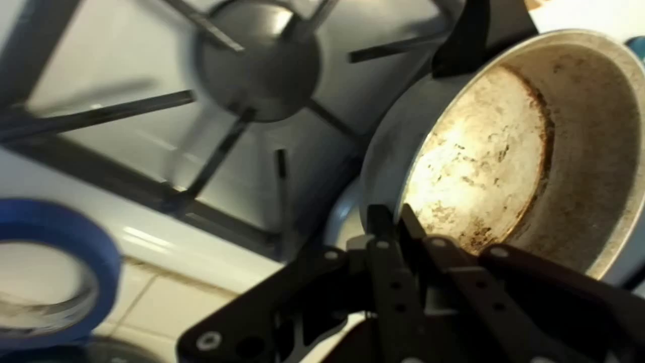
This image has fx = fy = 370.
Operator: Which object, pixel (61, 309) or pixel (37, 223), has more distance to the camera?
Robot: Pixel (61, 309) is more distant.
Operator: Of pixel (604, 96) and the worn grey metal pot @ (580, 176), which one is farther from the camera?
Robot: That would be the worn grey metal pot @ (580, 176).
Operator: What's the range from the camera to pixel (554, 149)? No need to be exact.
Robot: Approximately 24 centimetres.
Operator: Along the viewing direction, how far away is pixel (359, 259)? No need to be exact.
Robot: 13 centimetres, roughly.
